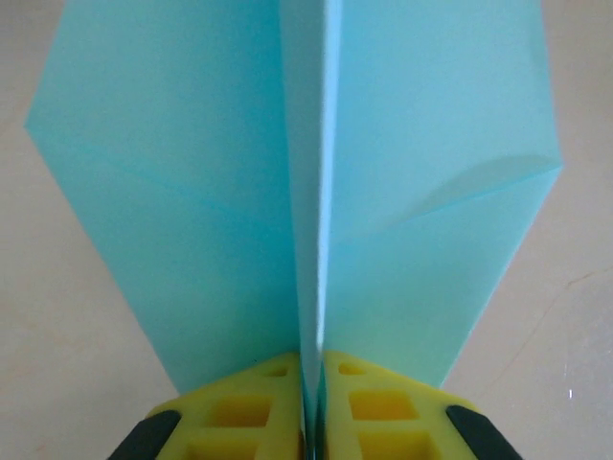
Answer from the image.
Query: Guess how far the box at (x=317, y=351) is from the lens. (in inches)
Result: not in frame
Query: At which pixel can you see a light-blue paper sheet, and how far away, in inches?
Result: (x=182, y=192), 3.8 inches
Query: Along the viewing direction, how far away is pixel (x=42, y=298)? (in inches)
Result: about 3.9 inches
